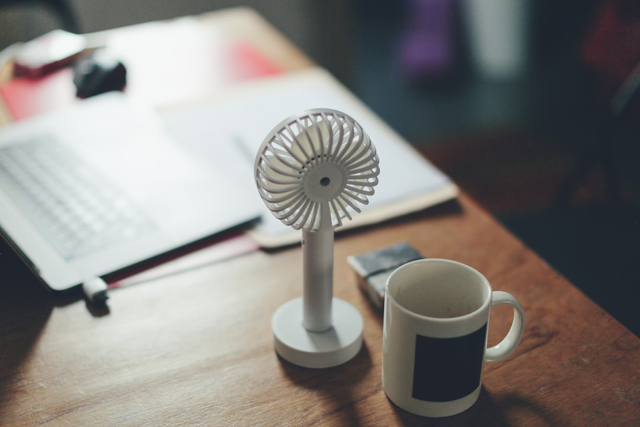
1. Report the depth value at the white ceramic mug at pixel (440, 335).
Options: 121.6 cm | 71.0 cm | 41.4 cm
71.0 cm
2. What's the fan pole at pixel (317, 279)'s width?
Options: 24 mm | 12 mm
24 mm
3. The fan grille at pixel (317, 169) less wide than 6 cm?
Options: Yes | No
No
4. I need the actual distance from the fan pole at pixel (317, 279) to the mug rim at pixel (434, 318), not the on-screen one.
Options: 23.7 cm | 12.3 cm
12.3 cm
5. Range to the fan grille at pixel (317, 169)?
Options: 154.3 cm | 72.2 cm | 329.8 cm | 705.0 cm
72.2 cm
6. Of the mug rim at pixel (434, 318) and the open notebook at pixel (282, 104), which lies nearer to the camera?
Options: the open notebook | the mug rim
the mug rim
